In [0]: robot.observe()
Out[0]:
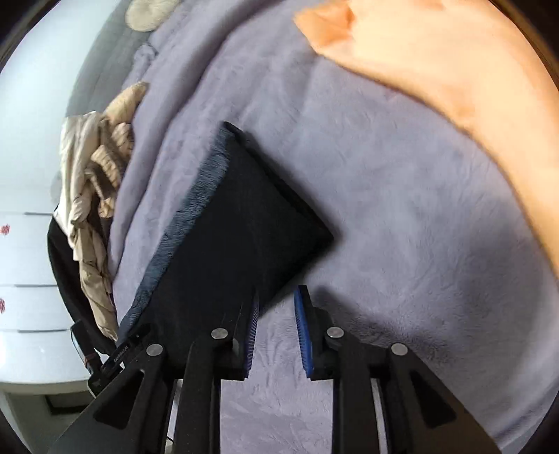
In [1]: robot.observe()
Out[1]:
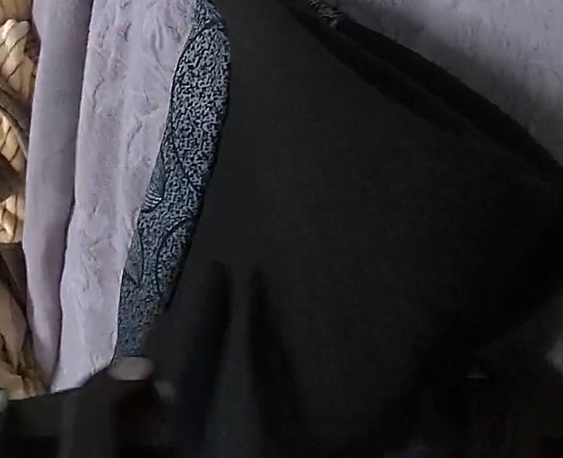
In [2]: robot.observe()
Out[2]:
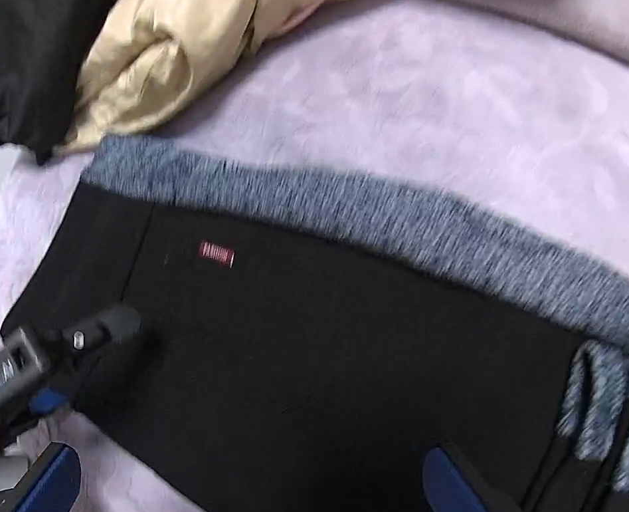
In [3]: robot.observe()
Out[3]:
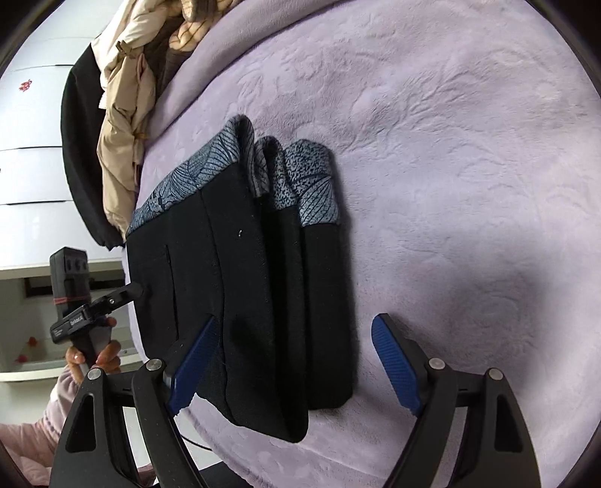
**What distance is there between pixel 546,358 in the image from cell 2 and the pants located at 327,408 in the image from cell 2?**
The pants located at 327,408 in the image from cell 2 lies at a distance from pixel 546,358 in the image from cell 2 of about 10.3cm.

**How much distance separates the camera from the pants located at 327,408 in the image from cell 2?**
From where the picture was taken, the pants located at 327,408 in the image from cell 2 is about 17.7cm away.

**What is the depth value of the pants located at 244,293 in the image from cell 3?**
Looking through the camera, the pants located at 244,293 in the image from cell 3 is about 12.1cm away.

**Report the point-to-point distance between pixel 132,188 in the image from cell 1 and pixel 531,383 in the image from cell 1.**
The Euclidean distance from pixel 132,188 in the image from cell 1 to pixel 531,383 in the image from cell 1 measures 20.8cm.

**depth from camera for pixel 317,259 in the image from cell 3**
The estimated depth of pixel 317,259 in the image from cell 3 from the camera is 11.2cm.

